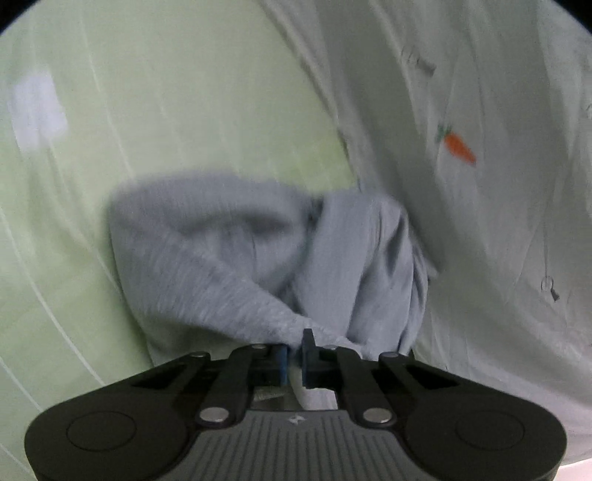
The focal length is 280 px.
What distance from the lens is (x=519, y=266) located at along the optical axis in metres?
0.340

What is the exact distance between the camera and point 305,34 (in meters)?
0.313

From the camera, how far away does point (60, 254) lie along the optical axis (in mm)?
121

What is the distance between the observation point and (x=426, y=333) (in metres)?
0.516

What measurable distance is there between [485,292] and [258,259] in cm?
41.5

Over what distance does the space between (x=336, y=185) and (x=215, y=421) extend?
0.358 metres

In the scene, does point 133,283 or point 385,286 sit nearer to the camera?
point 133,283

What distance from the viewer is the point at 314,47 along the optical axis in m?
0.325

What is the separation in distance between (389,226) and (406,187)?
195 millimetres

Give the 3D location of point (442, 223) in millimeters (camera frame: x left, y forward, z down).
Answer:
(-231, 394, -75)

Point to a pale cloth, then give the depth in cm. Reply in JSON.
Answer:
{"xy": [500, 222], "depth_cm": 33.3}

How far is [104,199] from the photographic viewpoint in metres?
0.145

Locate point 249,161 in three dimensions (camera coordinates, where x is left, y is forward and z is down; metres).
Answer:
(0.045, 0.249, -0.104)

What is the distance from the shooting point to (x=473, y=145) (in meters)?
0.302

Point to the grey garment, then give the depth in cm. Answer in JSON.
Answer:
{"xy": [259, 255], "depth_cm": 19.3}

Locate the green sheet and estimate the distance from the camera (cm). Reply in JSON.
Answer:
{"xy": [167, 93], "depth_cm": 17.7}

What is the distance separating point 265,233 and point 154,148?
109mm

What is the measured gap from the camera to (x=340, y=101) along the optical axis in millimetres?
371

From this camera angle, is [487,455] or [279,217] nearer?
[487,455]

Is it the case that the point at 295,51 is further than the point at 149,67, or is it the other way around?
the point at 295,51
